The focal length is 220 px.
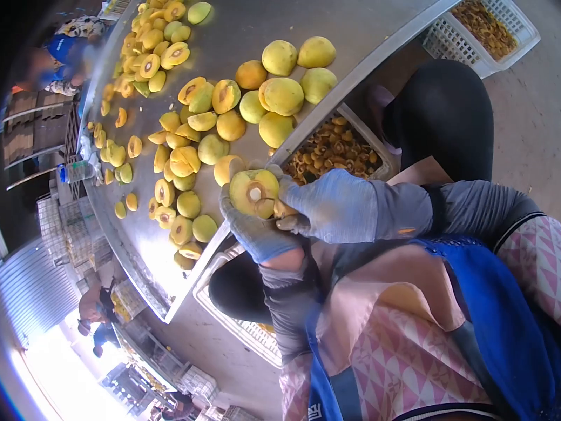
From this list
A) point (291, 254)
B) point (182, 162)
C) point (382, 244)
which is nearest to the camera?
point (291, 254)

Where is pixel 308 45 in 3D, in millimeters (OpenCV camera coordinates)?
(34, -265, 269)

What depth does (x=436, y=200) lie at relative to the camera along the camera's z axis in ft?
0.674

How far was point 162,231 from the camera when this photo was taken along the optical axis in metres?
0.585

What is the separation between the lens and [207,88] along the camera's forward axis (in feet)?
1.150

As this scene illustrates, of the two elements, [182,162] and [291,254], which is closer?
[291,254]

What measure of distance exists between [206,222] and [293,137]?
27.7 centimetres

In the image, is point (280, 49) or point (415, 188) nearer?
point (415, 188)

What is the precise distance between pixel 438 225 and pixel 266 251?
0.214 m

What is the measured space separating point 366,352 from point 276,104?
0.344 metres

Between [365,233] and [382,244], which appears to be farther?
[382,244]

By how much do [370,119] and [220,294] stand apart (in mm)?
655

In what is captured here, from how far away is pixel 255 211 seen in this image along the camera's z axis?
0.934 feet

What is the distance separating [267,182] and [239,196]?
0.041m

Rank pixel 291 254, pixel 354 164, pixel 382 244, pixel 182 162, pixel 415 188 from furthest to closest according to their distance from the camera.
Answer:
pixel 354 164
pixel 182 162
pixel 382 244
pixel 291 254
pixel 415 188

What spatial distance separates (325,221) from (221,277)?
12.71 inches

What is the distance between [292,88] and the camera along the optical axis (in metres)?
0.285

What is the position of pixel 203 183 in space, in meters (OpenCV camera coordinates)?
(-0.180, -0.062, 0.474)

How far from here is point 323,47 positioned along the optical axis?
0.266 m

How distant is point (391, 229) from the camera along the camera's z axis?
8.78 inches

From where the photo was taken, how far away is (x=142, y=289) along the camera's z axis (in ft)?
2.339

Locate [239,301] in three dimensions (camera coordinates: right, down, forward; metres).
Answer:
(-0.092, 0.191, 0.424)

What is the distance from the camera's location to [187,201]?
18.58 inches
